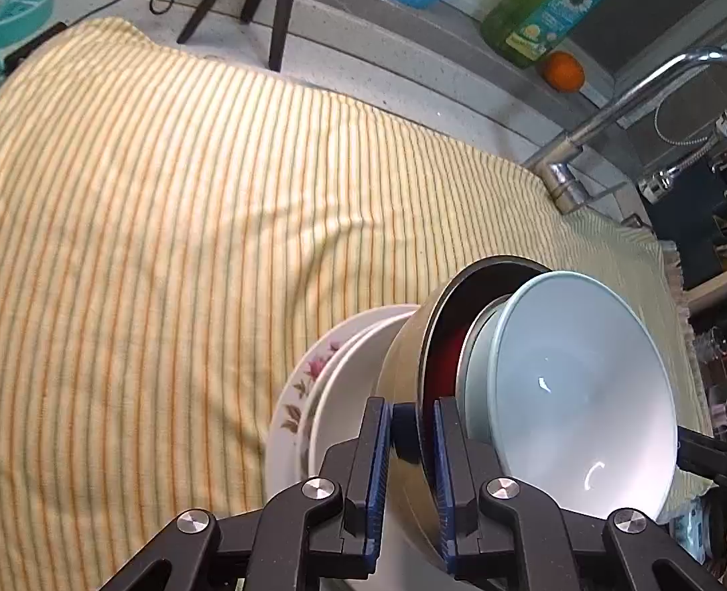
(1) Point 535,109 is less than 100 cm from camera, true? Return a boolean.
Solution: true
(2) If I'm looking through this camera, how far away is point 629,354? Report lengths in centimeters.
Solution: ~14.8 cm
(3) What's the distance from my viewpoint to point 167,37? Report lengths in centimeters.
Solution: ~31.8 cm
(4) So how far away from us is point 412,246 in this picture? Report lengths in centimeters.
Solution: ~29.8 cm
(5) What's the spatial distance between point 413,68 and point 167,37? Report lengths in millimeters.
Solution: ~297 mm
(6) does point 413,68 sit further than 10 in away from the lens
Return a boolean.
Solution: true
